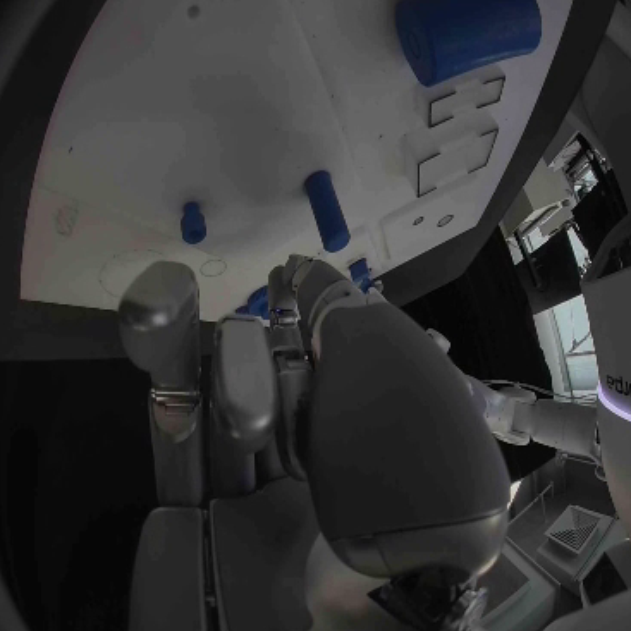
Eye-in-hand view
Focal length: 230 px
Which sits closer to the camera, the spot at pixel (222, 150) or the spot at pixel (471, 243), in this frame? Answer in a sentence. The closer one is the spot at pixel (222, 150).
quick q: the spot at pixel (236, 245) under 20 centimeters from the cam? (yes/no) yes
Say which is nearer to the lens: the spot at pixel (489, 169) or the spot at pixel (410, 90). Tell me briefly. Looks like the spot at pixel (410, 90).
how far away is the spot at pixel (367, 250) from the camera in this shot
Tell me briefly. 25.9 centimeters from the camera.
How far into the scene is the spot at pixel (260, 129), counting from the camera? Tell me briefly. Maybe 9.0 centimeters.
